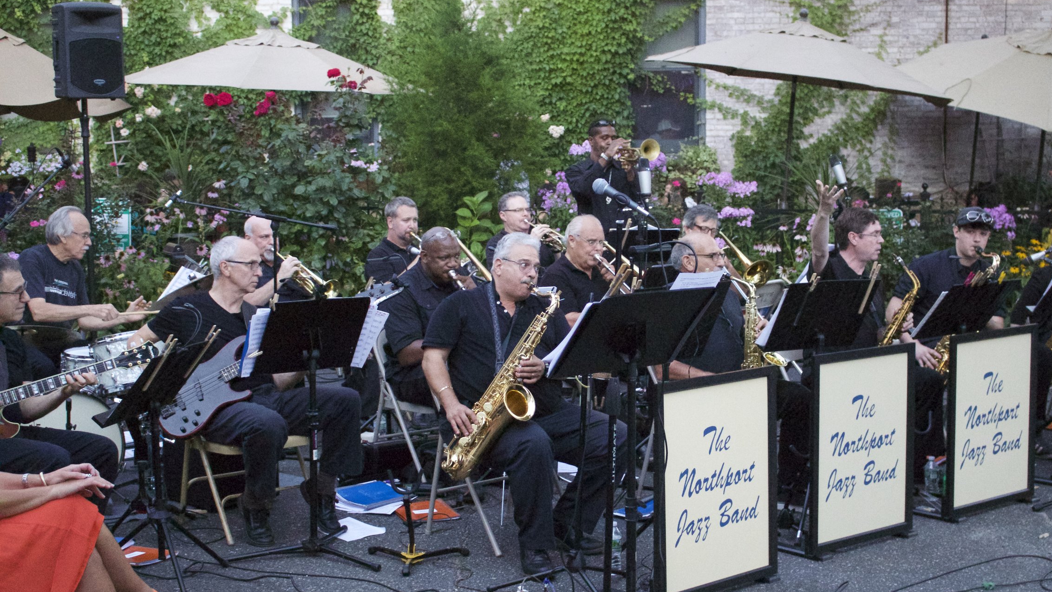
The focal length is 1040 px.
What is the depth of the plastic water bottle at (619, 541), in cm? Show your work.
Edges: (616, 520), (618, 569)
Real size across the view ≈ 23.4 cm
Size in pixels = √((618 - 616)² + (569 - 520)²) = 49 px
Depth = focal length × real size / size in pixels = 1040 × 23.4 / 49 = 496.7 cm
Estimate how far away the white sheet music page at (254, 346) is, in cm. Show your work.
Edges: (262, 308), (245, 377)
Real size across the view ≈ 32.1 cm
Size in pixels = √((262 - 245)² + (377 - 308)²) = 71 px
Depth = focal length × real size / size in pixels = 1040 × 32.1 / 71 = 470.2 cm
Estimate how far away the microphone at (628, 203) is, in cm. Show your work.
Edges: (591, 187), (656, 220)
Real size across the view ≈ 31.0 cm
Size in pixels = √((656 - 591)² + (220 - 187)²) = 73 px
Depth = focal length × real size / size in pixels = 1040 × 31.0 / 73 = 441.6 cm
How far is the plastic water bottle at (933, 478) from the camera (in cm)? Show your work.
Edges: (935, 457), (929, 494)
Real size across the view ≈ 22.1 cm
Size in pixels = √((935 - 929)² + (494 - 457)²) = 37 px
Depth = focal length × real size / size in pixels = 1040 × 22.1 / 37 = 621.2 cm
